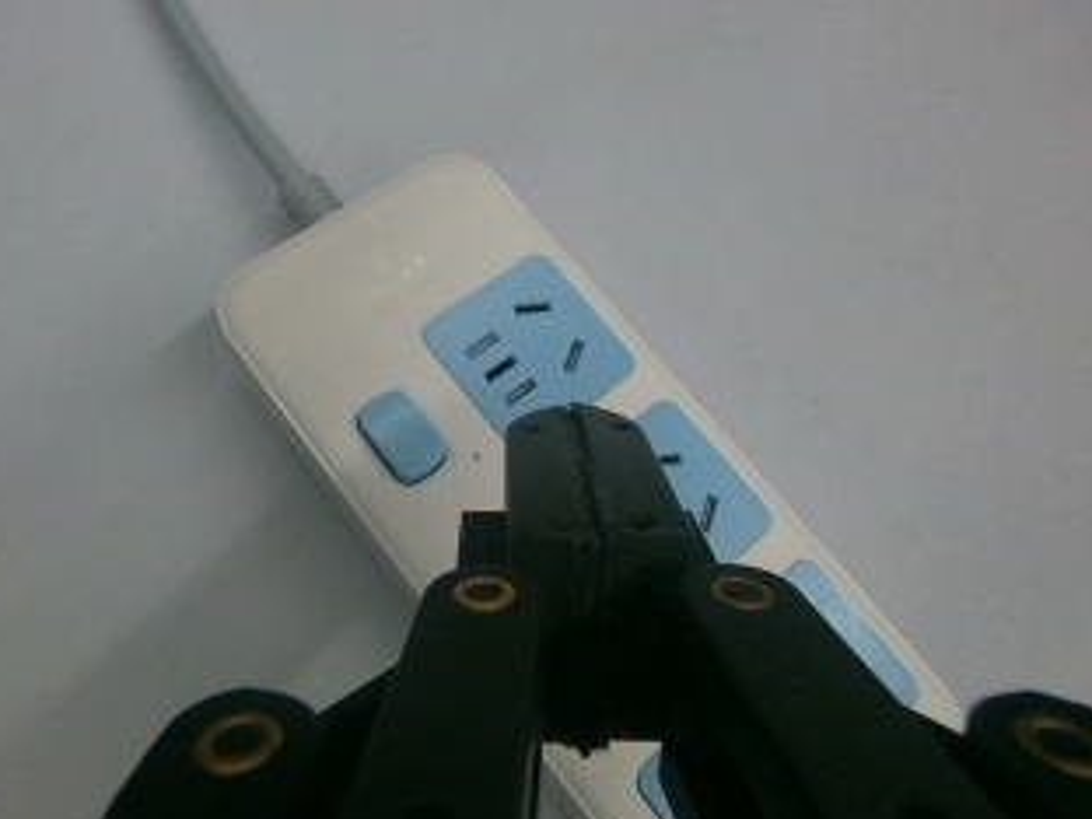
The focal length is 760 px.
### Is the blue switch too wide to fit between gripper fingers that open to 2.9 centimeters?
Nope.

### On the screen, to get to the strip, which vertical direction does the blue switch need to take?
up

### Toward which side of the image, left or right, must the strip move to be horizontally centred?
right

